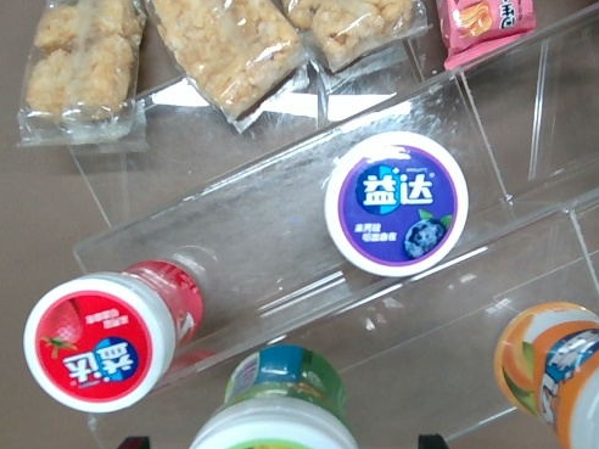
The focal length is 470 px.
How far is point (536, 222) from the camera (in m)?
0.213
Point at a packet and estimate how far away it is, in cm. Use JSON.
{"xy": [84, 57], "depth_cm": 28.8}
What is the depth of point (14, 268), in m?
0.347
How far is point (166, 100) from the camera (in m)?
0.330
